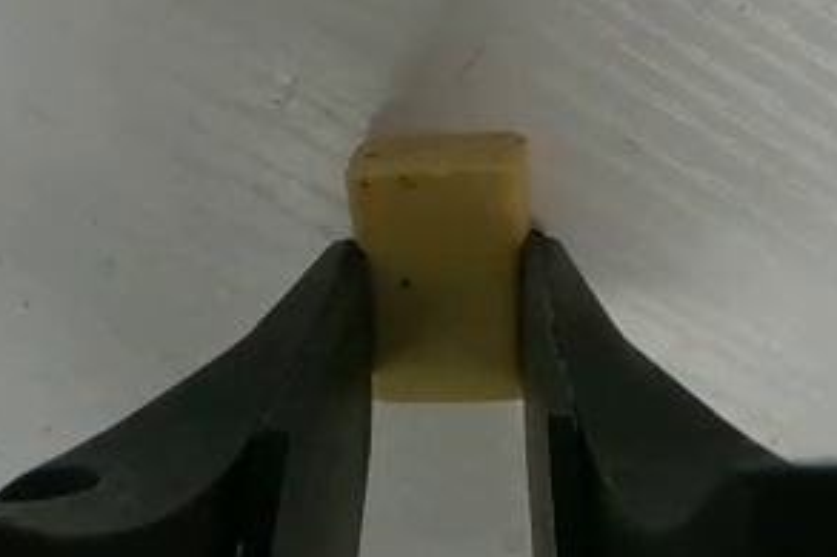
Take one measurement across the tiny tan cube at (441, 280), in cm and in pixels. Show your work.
True span ≈ 3.5 cm
Endpoints: (436, 134), (446, 400)
Apparent span = √((446 - 436)² + (400 - 134)²) = 266 px
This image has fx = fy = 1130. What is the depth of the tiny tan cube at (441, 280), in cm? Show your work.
Depth = focal length × true span / apparent span = 1130 × 3.5 / 266 = 14.9 cm
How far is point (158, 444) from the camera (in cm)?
8.2
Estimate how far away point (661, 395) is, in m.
0.09
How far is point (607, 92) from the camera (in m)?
0.14
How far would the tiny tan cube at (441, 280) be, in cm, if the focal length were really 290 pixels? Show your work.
Depth = focal length × true span / apparent span = 290 × 3.5 / 266 = 3.8 cm
